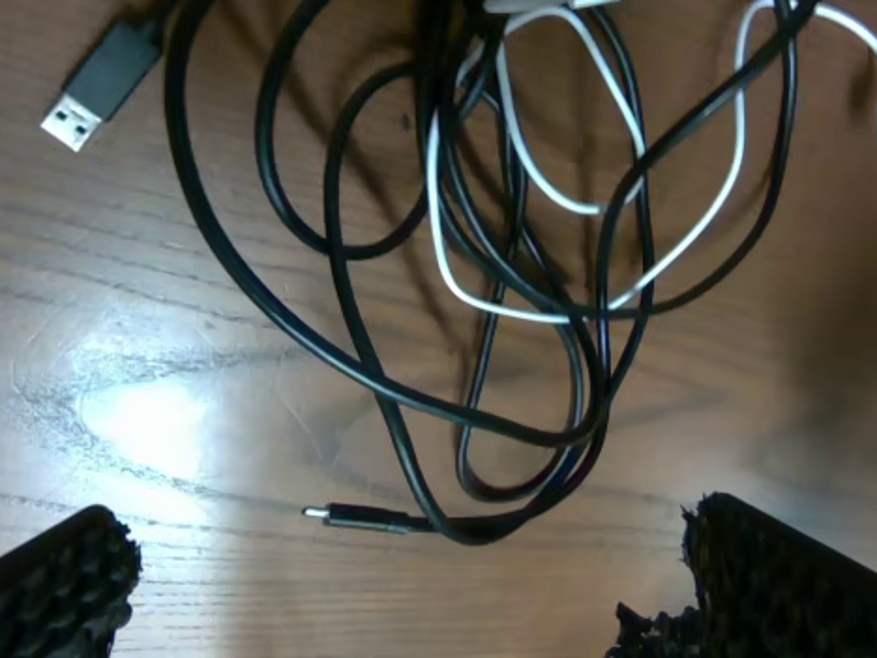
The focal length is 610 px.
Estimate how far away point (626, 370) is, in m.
0.253
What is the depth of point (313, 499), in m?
0.252
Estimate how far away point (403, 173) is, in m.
0.212
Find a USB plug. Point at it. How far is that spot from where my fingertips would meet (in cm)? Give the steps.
Where the fingertips would meet: pixel (401, 537), depth ≈ 9.5 cm
USB plug: pixel (109, 75), depth ≈ 17.4 cm
Forward = object depth - fingertip depth = 17.4 - 9.5 = 7.9 cm
Right of the fingertips ≈ -8.5 cm
Down from the fingertips ≈ -10.4 cm
Distance = √(forward² + right² + down²) = √(7.9² + (-8.5)² + (-10.4)²) = 15.6 cm
